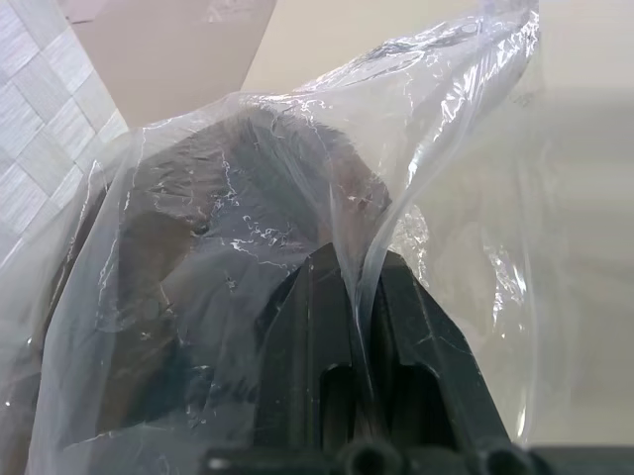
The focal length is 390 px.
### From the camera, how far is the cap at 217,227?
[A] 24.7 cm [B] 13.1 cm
[B] 13.1 cm

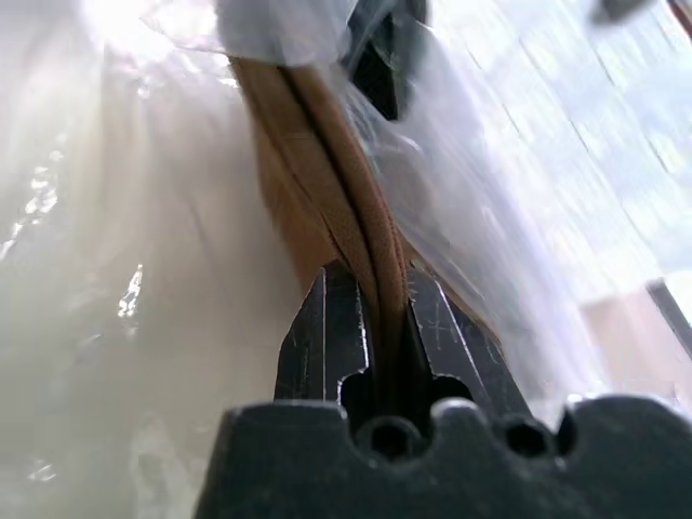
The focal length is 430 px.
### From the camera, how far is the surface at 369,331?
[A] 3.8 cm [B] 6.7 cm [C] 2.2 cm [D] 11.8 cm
[B] 6.7 cm

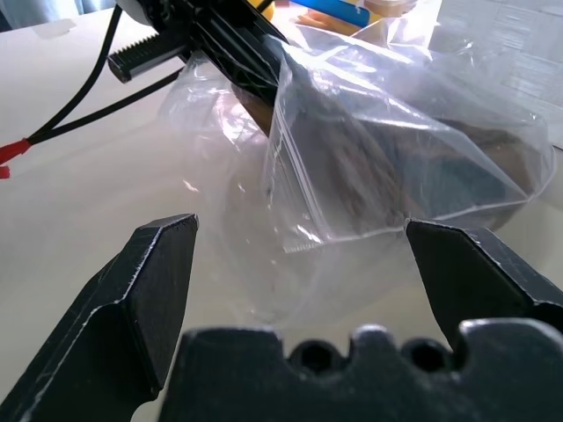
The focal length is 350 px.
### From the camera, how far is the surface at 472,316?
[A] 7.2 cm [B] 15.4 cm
[A] 7.2 cm

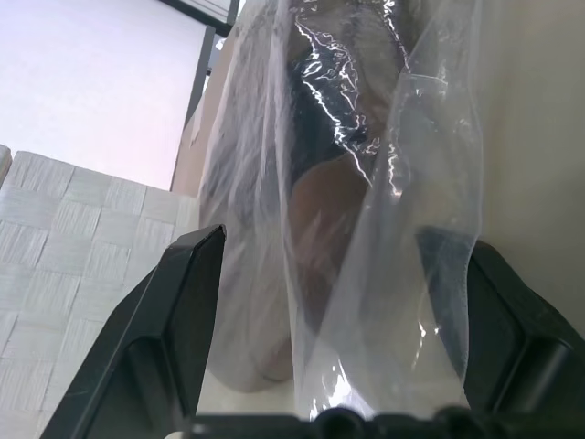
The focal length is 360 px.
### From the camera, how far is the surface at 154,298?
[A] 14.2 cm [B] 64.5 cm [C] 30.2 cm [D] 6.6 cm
[D] 6.6 cm

